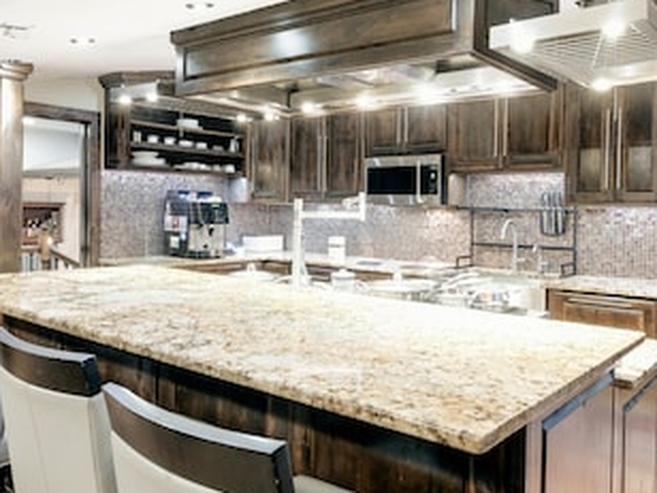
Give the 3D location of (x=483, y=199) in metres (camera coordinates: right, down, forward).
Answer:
(1.25, -0.39, 5.15)

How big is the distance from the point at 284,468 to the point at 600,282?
3.69 meters

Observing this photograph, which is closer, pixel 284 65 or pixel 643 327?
pixel 284 65

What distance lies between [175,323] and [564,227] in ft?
11.8

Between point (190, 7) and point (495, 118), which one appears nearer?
point (190, 7)

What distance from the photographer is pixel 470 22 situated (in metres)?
2.13

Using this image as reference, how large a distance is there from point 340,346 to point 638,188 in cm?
310

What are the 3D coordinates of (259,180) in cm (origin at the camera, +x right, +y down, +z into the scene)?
(-65, -64, 608)

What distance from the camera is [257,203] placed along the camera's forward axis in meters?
6.43

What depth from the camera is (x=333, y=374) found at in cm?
135

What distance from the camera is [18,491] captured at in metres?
1.63

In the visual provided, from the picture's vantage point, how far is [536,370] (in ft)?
4.56

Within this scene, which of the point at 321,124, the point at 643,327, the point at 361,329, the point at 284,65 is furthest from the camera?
the point at 321,124

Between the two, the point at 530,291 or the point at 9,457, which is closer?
the point at 9,457

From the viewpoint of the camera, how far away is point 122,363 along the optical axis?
2136 millimetres

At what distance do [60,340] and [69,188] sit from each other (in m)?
2.96

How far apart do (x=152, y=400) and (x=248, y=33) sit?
1616mm

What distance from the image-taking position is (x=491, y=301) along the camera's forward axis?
340cm

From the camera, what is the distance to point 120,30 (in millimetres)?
3295

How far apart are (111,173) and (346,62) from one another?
3.49 metres

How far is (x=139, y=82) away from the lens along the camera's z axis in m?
4.71

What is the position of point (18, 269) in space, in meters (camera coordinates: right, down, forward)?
(-2.04, 0.15, 4.28)

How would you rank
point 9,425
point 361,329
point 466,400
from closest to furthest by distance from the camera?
point 466,400
point 9,425
point 361,329
